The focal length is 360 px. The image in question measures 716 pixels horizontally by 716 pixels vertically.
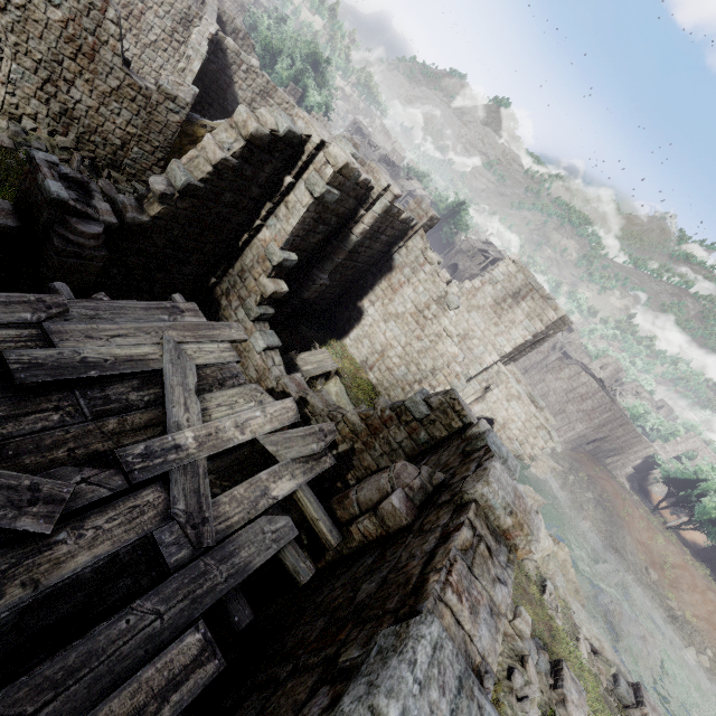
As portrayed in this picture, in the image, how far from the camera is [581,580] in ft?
95.3

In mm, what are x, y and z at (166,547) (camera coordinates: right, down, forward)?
(-1628, 1609, 3037)

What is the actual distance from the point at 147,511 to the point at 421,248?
17575 mm

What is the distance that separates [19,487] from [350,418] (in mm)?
8357

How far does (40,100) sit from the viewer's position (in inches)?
552

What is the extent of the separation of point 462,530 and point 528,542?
822 mm

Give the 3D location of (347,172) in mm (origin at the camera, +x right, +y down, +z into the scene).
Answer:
(-309, -5382, 10406)

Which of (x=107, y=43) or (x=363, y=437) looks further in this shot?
(x=107, y=43)

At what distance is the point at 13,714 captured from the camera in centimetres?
201

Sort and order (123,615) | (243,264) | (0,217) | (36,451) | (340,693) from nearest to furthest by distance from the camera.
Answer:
(340,693), (123,615), (36,451), (0,217), (243,264)

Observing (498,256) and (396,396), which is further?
(498,256)

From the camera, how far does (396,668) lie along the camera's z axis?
1.69m

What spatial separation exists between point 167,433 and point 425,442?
7144mm

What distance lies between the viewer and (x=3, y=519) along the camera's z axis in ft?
7.84

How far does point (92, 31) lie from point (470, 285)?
2047cm

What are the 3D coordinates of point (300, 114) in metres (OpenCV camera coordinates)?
(-1.62, -6.86, 10.09)

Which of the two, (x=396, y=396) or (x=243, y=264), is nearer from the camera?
(x=243, y=264)

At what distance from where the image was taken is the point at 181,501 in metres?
3.34

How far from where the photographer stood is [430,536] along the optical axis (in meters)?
3.31

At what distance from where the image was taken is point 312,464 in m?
4.80

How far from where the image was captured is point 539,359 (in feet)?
161

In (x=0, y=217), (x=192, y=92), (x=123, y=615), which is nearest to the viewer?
(x=123, y=615)

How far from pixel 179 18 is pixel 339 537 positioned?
27807 mm
